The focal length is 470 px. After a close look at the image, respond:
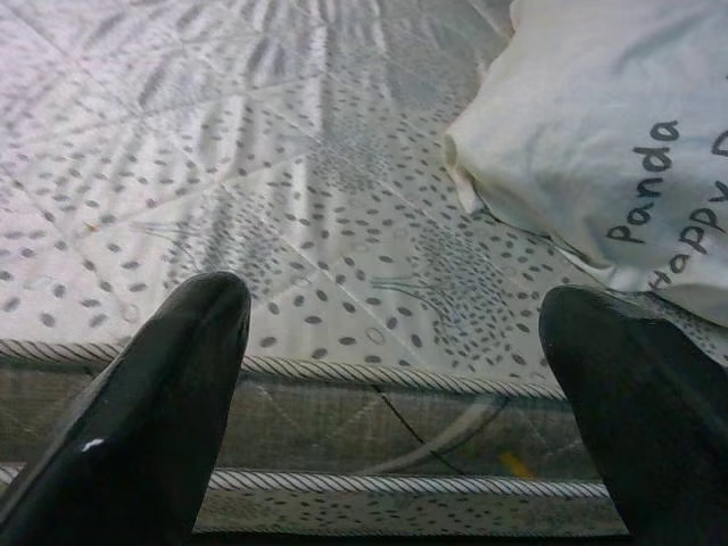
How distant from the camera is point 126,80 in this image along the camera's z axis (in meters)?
0.37

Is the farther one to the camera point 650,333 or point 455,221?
point 455,221

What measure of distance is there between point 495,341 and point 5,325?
0.813 feet

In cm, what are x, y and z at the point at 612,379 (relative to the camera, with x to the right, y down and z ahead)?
(4.0, 1.8, 7.5)

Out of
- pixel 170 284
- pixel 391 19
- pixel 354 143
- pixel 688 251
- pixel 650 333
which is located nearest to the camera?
pixel 650 333

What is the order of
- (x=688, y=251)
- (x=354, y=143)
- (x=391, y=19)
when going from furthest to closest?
(x=391, y=19) → (x=354, y=143) → (x=688, y=251)

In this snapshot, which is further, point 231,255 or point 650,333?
point 231,255

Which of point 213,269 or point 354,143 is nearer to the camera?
point 213,269

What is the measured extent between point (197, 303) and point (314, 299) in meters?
0.18

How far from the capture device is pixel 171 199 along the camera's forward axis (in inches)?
11.40

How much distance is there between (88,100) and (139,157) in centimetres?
8.2

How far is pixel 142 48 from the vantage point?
0.42m

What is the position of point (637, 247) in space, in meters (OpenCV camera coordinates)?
(0.178, -0.016, 0.307)

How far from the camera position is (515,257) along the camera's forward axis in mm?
321

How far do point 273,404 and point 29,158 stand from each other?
0.736ft

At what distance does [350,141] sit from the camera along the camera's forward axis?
37.9 cm

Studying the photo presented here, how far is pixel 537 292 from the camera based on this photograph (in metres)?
0.30

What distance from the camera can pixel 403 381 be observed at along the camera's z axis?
238 millimetres

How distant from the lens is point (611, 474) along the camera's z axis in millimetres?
77

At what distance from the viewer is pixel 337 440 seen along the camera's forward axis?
24.0 centimetres

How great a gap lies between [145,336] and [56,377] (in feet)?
0.60

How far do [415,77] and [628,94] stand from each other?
0.26m

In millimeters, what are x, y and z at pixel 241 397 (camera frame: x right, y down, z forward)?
(-63, 62, 225)
